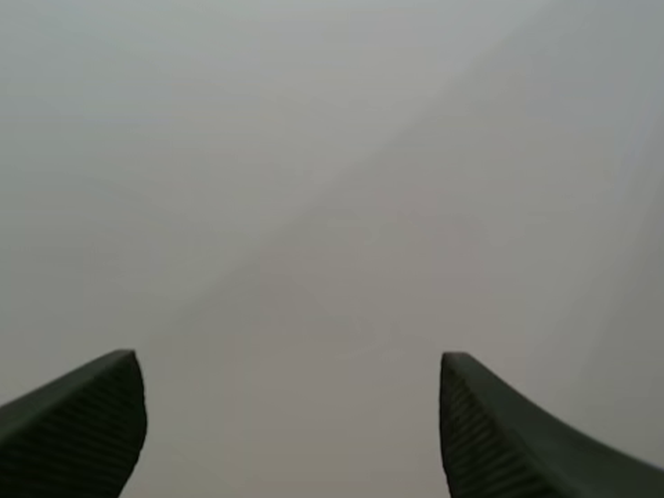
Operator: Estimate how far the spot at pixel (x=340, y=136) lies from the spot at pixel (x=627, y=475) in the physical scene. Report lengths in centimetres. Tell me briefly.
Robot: About 30.4 cm.
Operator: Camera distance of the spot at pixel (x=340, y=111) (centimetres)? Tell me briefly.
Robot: It's about 34.5 cm away.
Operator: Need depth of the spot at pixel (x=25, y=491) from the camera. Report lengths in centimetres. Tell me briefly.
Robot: Maybe 8.0 cm.
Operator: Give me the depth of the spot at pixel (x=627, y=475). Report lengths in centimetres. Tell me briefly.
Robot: 6.4 cm, roughly.
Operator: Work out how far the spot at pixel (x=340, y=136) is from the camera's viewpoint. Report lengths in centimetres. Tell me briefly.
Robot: Approximately 34.9 cm.
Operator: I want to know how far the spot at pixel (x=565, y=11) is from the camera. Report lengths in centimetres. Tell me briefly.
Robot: About 34.5 cm.
